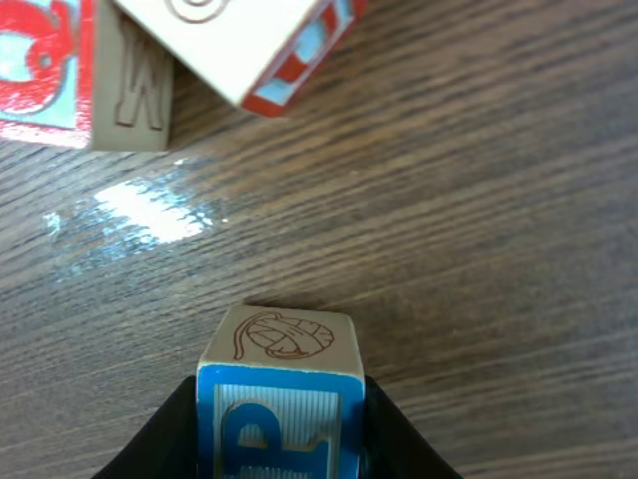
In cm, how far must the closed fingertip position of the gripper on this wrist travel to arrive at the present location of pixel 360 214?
4.4

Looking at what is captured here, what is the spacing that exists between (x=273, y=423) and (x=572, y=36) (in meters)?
0.09

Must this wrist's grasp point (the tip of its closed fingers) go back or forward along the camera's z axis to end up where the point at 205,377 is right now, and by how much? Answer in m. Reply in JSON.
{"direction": "back", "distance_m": 0.018}

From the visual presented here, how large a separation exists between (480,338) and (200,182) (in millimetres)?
74

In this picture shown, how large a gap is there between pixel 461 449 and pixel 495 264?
46mm

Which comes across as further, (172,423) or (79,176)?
(79,176)

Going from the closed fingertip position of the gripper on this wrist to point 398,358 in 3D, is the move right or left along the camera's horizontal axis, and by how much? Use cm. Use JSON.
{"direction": "right", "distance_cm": 2.7}

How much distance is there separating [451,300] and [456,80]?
0.154 ft

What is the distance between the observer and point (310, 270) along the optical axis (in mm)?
102

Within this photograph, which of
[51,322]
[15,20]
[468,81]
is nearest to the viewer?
[15,20]

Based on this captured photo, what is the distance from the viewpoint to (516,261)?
97 millimetres

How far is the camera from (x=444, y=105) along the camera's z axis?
3.63 inches

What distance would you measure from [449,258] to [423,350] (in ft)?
0.07

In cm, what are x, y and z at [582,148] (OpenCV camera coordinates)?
(5.3, -1.8, 9.1)

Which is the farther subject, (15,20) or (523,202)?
(523,202)

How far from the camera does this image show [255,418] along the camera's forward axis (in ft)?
0.26

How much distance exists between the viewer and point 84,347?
0.11 meters

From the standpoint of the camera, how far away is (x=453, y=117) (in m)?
0.09

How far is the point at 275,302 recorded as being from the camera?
10.5cm

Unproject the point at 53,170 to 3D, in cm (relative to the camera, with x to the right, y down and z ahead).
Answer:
(-6.8, -1.8, 10.5)

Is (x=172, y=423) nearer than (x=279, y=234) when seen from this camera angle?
Yes

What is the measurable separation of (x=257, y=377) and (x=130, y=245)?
0.05 m

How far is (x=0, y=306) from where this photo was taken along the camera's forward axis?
11.4 centimetres

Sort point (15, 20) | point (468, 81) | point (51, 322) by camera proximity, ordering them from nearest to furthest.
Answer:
point (15, 20) → point (468, 81) → point (51, 322)

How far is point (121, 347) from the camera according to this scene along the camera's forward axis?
0.367 ft

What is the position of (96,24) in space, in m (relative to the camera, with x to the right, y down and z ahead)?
(-0.037, -0.035, 0.067)

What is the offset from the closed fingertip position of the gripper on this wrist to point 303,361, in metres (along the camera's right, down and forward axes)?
(0.006, -0.012, -0.015)
